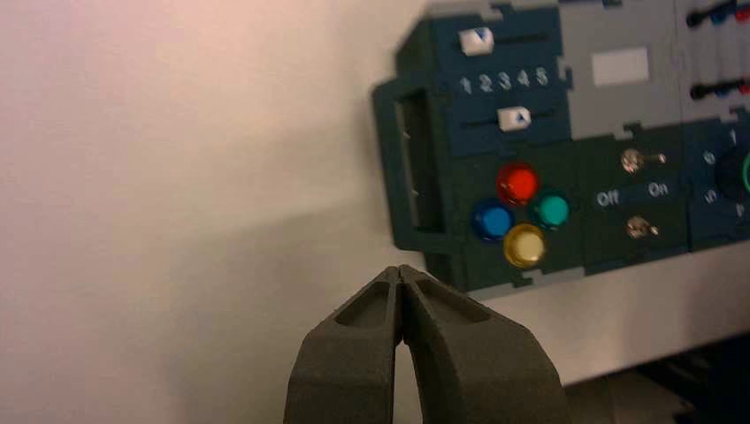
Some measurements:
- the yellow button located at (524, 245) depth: 283 millimeters
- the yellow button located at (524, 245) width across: 30 millimeters
